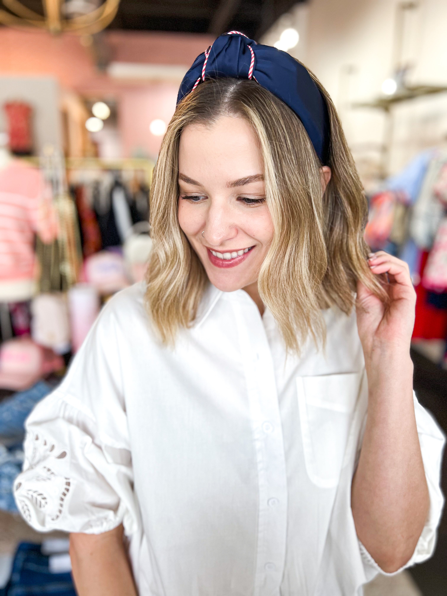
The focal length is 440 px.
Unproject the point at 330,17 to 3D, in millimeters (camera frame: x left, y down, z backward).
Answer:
(-1110, -2901, -4535)

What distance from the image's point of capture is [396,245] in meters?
2.46

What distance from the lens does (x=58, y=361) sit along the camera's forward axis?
2936mm

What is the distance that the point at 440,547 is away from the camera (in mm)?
1501

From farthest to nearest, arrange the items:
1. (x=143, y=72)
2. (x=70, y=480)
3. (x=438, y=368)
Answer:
1. (x=143, y=72)
2. (x=438, y=368)
3. (x=70, y=480)

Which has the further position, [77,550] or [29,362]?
[29,362]

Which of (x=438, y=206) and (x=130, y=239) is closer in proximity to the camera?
(x=438, y=206)

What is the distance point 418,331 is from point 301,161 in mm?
1853

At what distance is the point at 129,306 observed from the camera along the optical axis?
94 cm

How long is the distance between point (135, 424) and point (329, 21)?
16.5ft

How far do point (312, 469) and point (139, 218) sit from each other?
2948 mm

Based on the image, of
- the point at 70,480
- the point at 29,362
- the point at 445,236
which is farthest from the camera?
the point at 29,362

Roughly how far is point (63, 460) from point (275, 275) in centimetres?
54

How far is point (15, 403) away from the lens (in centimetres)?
192

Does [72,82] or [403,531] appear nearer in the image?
[403,531]

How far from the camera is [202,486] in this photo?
2.90 ft

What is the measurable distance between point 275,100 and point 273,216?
0.20 meters

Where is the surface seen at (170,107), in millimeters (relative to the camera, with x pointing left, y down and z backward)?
(891, -3177, -7316)

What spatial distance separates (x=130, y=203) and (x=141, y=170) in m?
0.49

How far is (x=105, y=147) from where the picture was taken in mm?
8664

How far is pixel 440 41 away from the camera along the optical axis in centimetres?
267

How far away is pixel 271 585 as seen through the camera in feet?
2.91

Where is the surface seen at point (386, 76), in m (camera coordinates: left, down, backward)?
(-1.27, -1.72, -3.42)
